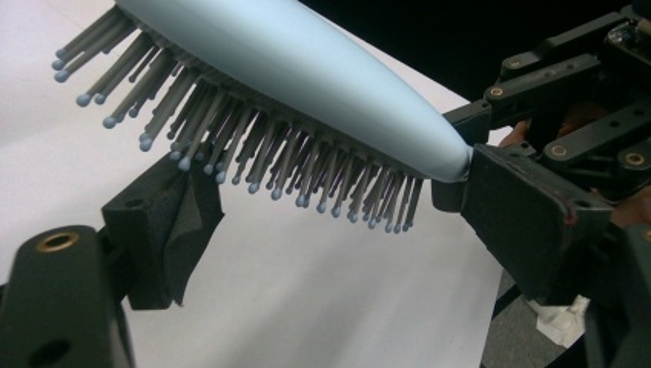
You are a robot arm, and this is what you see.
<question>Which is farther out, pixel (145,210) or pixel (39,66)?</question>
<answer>Pixel (39,66) is deeper.</answer>
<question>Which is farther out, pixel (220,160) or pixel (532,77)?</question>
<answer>Pixel (532,77) is deeper.</answer>
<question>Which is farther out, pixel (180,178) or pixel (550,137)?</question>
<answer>Pixel (550,137) is deeper.</answer>
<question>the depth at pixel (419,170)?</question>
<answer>Depth: 9.9 cm.</answer>
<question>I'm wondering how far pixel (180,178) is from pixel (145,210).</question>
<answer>Best guess: 1.5 cm.</answer>
